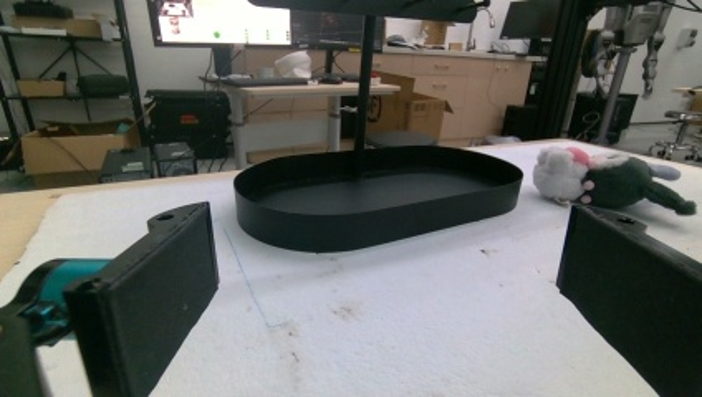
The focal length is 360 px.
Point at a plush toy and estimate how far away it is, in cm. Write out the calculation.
Pixel: (605, 181)
Endpoints: (612, 206), (618, 154)
Apparent size = √((618 − 612)² + (206 − 154)²) = 52 px
Real size ≈ 5.2 cm
Distance from the camera = focal length × real size / apparent size = 360 × 5.2 / 52 = 36.0 cm
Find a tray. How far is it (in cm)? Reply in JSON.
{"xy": [360, 219], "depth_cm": 25.7}
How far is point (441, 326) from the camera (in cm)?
19.5
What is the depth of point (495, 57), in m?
3.17
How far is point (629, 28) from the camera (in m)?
2.88
